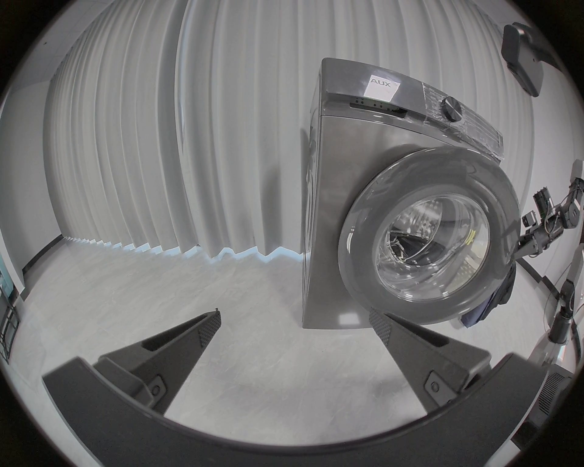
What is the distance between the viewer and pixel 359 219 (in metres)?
0.319

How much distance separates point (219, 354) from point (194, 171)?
88.2cm

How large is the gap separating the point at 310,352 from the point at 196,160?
1.059 metres

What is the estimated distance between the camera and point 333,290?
1.523 feet

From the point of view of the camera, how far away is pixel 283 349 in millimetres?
528

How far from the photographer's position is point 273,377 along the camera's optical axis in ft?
1.411

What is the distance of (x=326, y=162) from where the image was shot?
0.293 m

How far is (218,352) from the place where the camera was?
1.615 ft

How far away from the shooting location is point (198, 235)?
98.6cm

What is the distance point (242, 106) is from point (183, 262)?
3.339ft

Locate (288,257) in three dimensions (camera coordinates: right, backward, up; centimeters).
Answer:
(-2.3, -105.2, -16.5)

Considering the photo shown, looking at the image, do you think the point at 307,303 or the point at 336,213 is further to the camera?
the point at 307,303

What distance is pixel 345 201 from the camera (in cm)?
33.0

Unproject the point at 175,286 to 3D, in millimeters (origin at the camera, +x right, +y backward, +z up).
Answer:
(-677, -765, -309)

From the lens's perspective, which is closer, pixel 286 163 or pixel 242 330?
pixel 242 330

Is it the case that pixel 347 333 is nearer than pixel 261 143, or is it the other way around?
pixel 347 333

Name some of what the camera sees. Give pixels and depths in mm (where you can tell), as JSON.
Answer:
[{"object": "machine", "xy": [341, 181], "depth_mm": 311}, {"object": "pleated white curtain", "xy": [152, 133]}]

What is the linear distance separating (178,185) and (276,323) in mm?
966
